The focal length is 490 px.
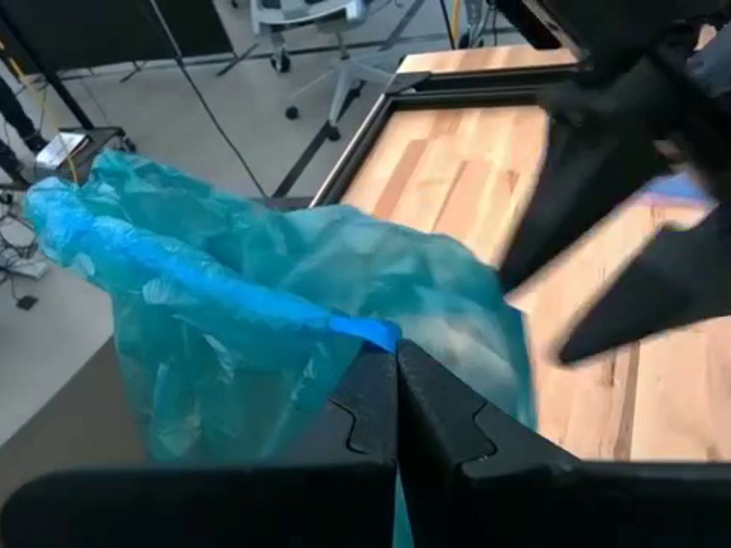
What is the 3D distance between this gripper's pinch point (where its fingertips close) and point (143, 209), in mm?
95

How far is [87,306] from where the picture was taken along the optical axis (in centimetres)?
190.3

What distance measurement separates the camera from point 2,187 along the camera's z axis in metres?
2.56

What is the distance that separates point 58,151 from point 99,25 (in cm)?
113.3

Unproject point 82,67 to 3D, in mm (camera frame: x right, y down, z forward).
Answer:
(-1935, -1412, 3313)

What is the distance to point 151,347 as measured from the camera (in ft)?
0.46

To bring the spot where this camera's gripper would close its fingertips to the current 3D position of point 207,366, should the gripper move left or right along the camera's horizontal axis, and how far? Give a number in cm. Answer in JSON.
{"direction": "left", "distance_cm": 5.1}

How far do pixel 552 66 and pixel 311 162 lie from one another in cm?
150.3

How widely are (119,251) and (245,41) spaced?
3460 mm

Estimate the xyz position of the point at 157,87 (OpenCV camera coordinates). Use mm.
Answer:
(-1371, -1228, 3209)

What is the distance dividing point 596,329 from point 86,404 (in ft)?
0.74

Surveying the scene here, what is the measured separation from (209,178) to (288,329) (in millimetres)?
2328

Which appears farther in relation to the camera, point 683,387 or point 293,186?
point 293,186

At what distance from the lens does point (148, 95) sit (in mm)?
3170

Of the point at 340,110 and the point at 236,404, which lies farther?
the point at 340,110

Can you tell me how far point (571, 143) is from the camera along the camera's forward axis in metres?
0.18

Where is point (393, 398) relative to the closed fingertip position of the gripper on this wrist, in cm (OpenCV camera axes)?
(-0.3, -0.1, -3.4)

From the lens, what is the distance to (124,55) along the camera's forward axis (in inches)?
127.07

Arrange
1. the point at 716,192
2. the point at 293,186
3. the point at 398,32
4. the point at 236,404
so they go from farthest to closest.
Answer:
the point at 398,32 → the point at 293,186 → the point at 716,192 → the point at 236,404

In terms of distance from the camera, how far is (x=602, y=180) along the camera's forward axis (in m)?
0.16

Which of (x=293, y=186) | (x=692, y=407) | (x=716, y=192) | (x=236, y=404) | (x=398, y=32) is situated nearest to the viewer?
(x=236, y=404)

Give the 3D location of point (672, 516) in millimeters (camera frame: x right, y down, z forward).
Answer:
(23, 18, 37)

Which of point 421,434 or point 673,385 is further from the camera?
point 673,385

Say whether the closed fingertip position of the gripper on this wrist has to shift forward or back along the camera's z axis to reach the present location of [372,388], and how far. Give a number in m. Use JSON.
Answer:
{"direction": "back", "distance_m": 0.032}

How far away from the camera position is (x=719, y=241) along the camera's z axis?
18.2cm

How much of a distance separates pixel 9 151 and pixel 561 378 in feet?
9.53

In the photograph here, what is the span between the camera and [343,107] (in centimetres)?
230.4
